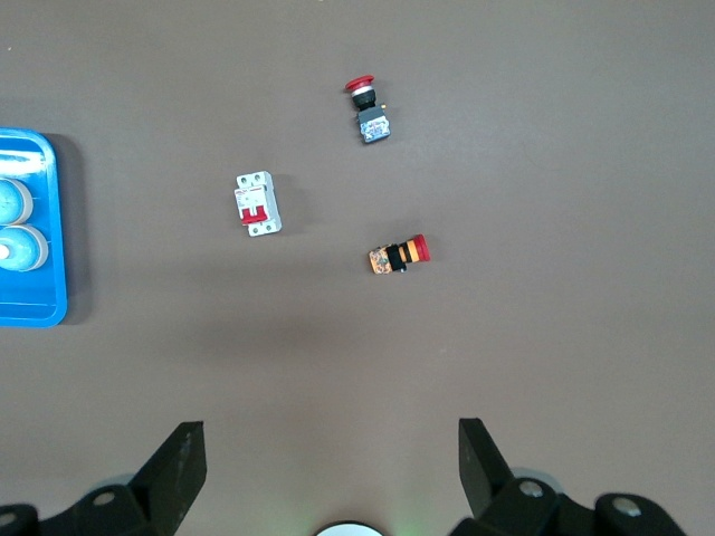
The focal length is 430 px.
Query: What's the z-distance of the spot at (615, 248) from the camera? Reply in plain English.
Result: About 23.3 inches.
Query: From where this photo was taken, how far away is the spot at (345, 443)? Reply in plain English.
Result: 25.6 inches or so.
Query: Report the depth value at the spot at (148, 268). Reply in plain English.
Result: Estimated at 23.8 inches.
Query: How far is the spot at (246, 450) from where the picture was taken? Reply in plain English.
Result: I'd estimate 25.7 inches.
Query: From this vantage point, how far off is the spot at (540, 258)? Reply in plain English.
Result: Roughly 23.5 inches.
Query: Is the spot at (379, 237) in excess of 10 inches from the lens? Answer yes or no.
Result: Yes.
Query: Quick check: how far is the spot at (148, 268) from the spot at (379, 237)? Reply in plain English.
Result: Around 12.9 inches.
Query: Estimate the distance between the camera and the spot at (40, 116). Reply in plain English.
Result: Its depth is about 22.4 inches.
